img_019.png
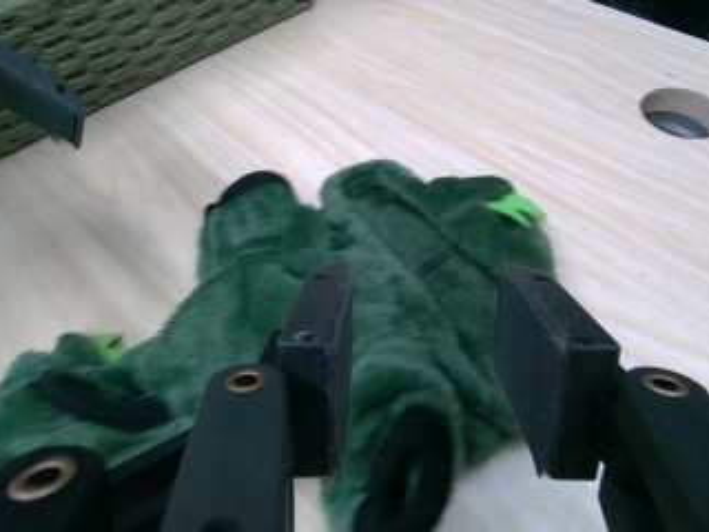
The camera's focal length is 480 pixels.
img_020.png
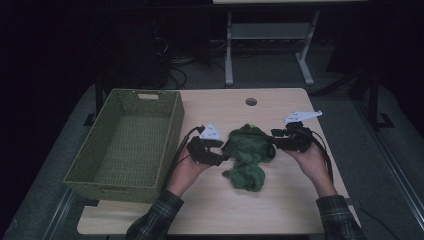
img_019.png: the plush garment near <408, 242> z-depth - 222 millimeters
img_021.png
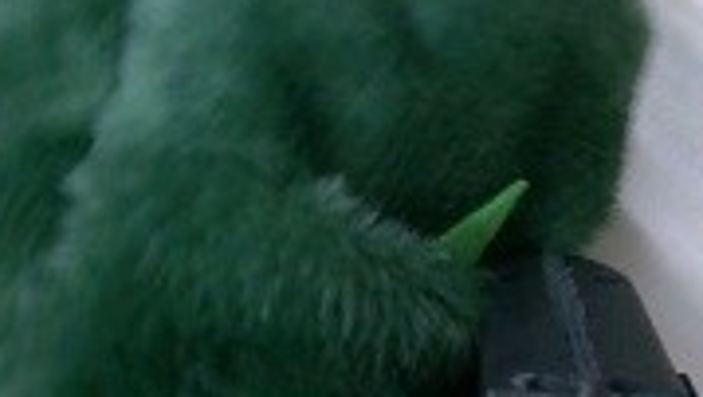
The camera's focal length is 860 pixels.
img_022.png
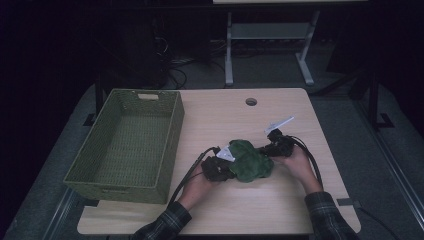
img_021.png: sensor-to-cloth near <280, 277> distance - 86 millimeters
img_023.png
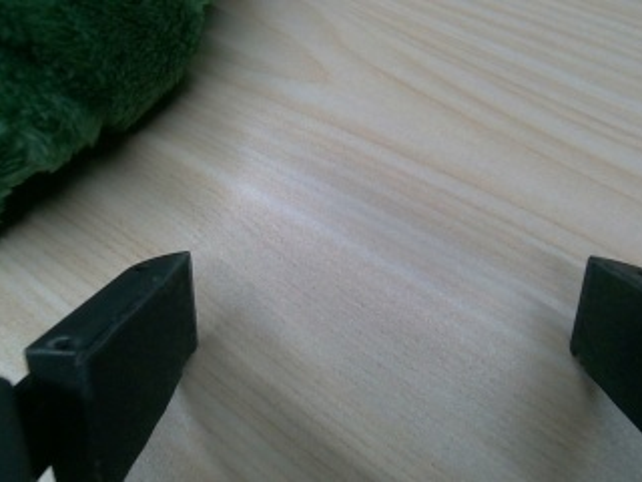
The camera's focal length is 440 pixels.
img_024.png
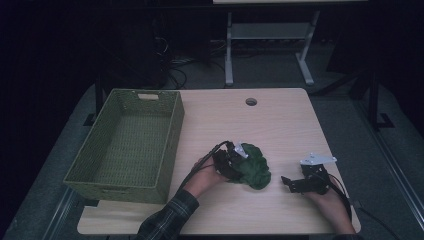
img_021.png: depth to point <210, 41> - 98 millimeters
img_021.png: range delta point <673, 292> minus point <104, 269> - 33 millimeters
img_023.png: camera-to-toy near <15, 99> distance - 97 millimeters
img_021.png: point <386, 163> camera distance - 97 millimeters
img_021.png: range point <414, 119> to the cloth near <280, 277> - 24 millimeters
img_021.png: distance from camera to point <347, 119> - 97 millimeters
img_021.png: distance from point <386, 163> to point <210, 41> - 23 millimeters
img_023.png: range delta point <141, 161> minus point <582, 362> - 35 millimeters
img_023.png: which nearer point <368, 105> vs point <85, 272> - Point <85, 272>
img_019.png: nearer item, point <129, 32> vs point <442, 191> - Point <442, 191>
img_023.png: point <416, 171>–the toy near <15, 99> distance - 97 millimeters
